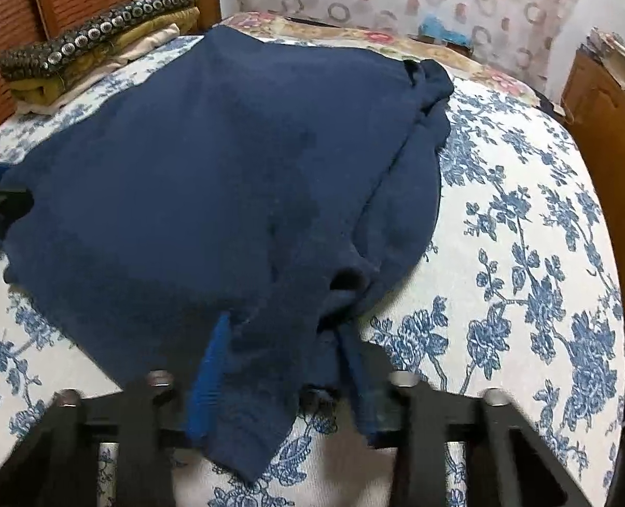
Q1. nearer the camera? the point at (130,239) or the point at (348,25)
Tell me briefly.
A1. Going with the point at (130,239).

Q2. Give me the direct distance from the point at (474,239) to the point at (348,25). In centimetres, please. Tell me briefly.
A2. Straight line: 207.9 cm.

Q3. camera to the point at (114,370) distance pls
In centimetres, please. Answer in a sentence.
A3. I'd estimate 13.5 cm.

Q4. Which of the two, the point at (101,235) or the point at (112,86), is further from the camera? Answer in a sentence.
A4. The point at (112,86) is the farther one.

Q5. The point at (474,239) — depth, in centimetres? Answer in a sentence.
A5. I'd estimate 19.6 cm.

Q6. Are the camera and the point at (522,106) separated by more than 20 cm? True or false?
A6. True

